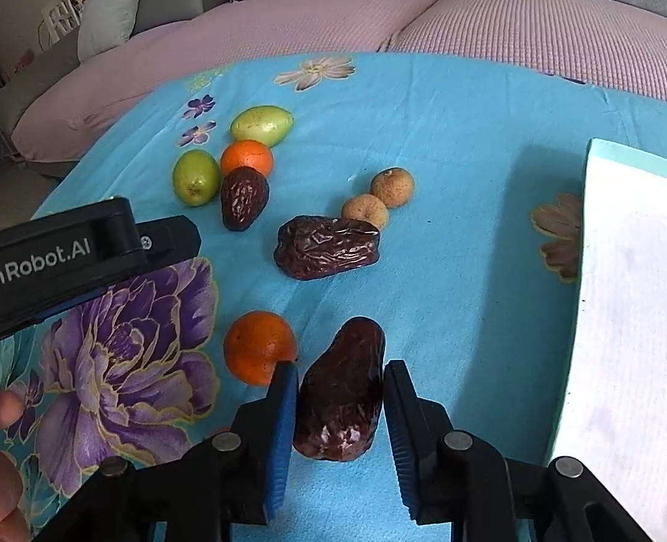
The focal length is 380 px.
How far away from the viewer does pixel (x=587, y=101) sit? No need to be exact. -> 25 centimeters
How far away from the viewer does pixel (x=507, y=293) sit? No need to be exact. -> 17 centimeters
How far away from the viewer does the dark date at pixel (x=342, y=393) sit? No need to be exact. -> 12 centimeters
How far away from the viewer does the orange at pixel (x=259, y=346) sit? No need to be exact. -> 16 centimeters
